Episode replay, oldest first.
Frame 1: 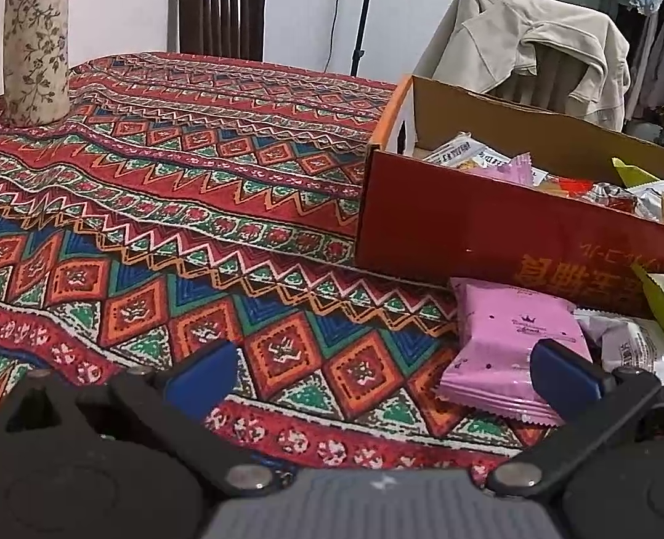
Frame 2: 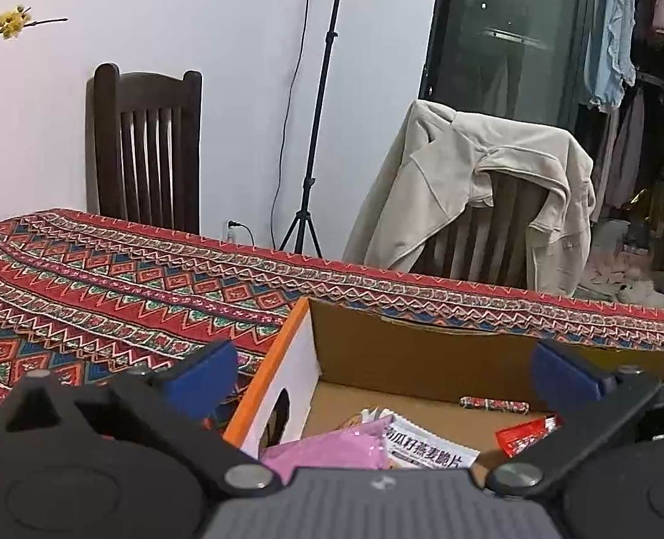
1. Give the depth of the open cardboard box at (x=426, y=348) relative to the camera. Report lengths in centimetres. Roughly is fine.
34 centimetres
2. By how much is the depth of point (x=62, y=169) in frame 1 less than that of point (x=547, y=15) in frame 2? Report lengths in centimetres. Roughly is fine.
133 centimetres
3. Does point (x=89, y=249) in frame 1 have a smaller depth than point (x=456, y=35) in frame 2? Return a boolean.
true
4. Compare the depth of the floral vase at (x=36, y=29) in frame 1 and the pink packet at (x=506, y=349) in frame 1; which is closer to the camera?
the pink packet
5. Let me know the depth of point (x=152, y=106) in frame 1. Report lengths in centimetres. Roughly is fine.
45 centimetres
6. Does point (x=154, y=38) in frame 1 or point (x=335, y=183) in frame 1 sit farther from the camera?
point (x=154, y=38) in frame 1
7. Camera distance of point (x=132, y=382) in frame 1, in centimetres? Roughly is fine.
9 centimetres
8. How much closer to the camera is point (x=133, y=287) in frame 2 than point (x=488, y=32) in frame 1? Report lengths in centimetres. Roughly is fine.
55 centimetres
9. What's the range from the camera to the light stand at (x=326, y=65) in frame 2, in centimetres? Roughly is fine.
159 centimetres
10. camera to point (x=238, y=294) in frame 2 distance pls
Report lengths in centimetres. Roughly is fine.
48 centimetres
